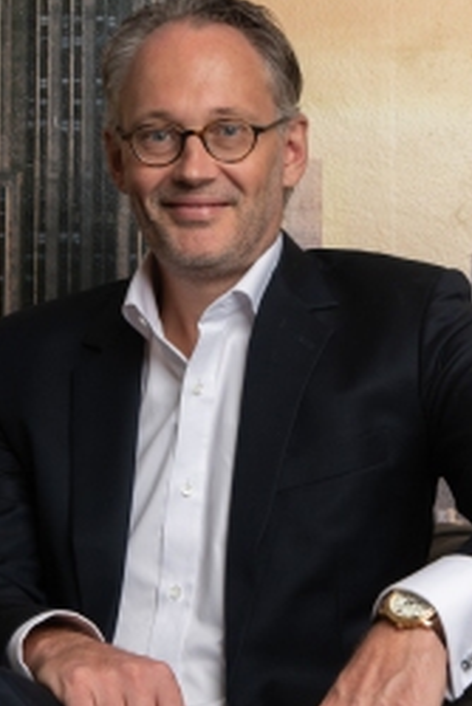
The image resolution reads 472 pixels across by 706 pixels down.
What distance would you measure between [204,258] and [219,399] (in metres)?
0.18

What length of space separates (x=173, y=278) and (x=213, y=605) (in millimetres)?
450

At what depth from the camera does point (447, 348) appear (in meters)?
2.12

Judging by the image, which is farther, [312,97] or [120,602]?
[312,97]

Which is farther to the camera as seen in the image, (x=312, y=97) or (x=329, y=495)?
(x=312, y=97)

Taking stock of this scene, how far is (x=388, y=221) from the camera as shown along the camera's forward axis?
2913mm

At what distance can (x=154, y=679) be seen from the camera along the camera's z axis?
5.88 ft

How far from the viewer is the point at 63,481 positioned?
2.18 meters

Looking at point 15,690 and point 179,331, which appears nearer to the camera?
point 15,690

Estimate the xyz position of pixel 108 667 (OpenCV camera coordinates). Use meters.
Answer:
(-0.13, 0.33, 1.80)

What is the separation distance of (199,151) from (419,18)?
0.86 m

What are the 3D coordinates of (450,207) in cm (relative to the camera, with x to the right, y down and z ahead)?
(37, -25, 290)

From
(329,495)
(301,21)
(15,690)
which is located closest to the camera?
(15,690)

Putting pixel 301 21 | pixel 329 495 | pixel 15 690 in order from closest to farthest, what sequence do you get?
pixel 15 690 < pixel 329 495 < pixel 301 21

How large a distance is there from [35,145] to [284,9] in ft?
1.64

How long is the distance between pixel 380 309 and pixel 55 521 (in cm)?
50

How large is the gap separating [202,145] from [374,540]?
1.82 feet

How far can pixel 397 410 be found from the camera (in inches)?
83.0

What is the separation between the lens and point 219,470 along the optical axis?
213cm

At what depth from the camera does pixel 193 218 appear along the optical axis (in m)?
2.18

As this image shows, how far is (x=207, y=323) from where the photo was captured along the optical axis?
2200mm

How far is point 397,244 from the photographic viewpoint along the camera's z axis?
9.55 ft

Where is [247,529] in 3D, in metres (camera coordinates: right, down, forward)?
(0.01, 0.21, 2.03)
